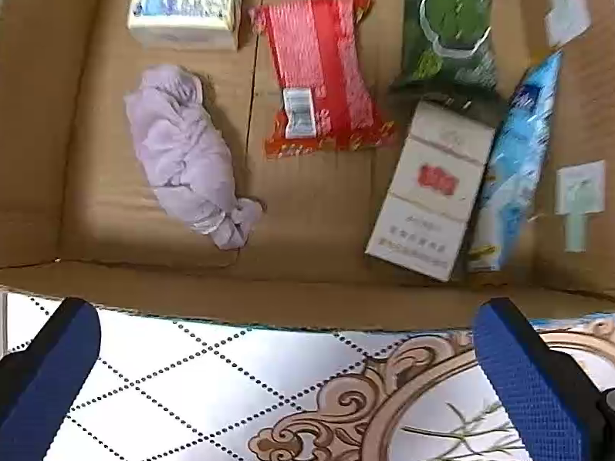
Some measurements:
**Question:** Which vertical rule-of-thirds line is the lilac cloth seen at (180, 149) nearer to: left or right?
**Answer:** left

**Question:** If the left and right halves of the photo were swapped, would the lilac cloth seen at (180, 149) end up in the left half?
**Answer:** no

